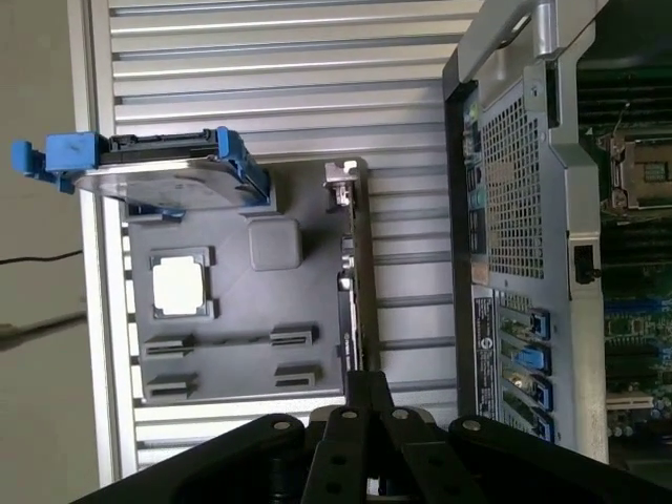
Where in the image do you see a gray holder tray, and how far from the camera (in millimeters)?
(243, 348), 374 millimeters

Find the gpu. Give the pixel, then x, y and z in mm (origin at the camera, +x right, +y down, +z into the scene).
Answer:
(354, 264), at (13, 5, 298)

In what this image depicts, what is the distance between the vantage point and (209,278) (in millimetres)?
371

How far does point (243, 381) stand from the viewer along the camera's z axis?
375 mm

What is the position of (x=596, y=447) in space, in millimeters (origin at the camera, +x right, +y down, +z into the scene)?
(134, 98, 211)

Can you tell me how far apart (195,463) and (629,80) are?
17.23 inches

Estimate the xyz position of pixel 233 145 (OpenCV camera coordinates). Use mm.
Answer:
(-54, -58, 217)

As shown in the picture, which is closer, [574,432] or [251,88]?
[574,432]

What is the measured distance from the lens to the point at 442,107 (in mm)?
377

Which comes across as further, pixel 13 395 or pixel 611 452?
pixel 13 395

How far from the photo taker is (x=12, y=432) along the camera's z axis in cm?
120.1

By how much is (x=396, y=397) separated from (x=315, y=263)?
14.5 centimetres

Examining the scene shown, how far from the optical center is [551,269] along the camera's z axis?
22.6 cm

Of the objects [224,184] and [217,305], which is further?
[217,305]

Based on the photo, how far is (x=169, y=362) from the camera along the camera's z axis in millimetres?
372

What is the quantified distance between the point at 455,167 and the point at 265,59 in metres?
0.20

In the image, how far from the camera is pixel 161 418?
381 millimetres

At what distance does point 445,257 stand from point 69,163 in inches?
11.63

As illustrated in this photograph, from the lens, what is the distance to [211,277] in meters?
0.37
